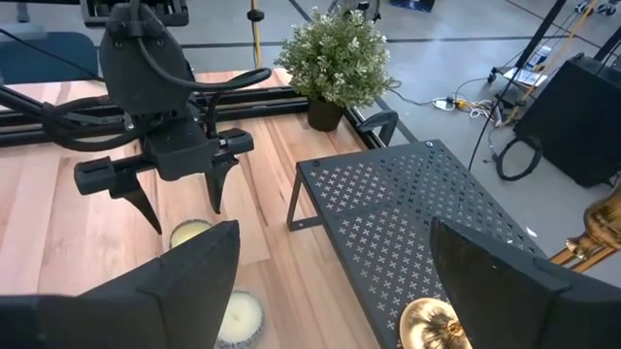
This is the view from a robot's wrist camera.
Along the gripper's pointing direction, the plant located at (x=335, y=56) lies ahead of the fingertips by 17 in.
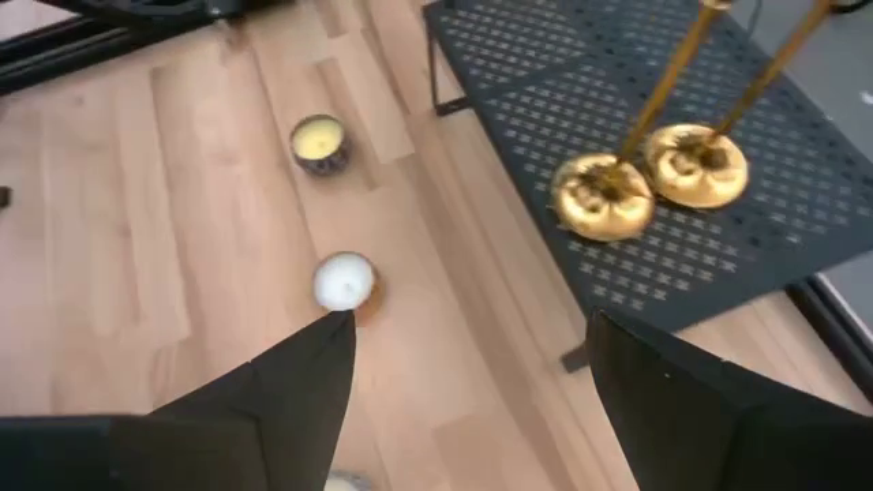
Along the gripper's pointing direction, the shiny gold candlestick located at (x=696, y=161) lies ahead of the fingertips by 7 in.
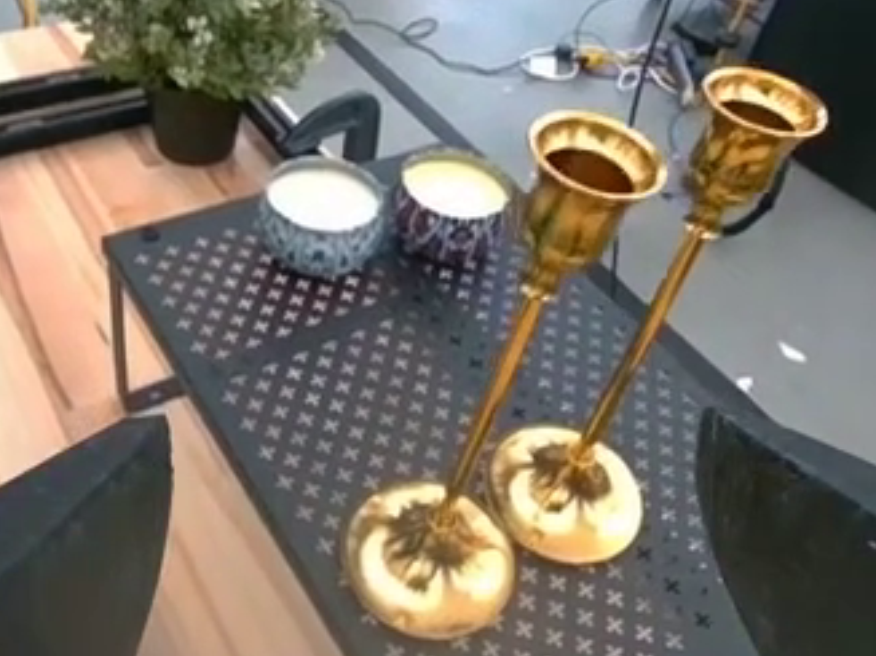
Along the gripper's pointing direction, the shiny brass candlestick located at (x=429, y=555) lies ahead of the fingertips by 7 in.
